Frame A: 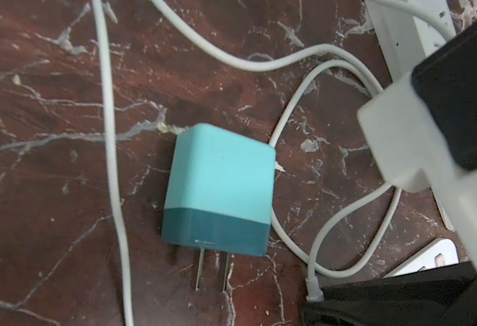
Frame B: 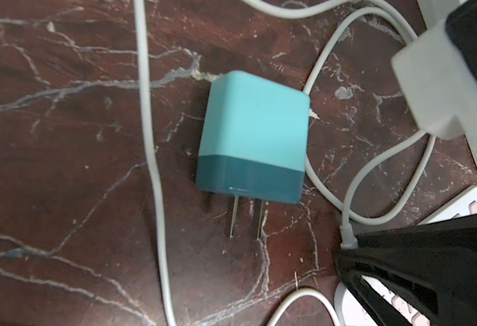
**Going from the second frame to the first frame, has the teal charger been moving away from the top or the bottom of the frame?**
the top

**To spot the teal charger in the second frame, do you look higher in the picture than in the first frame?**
yes

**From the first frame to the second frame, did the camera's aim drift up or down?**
down

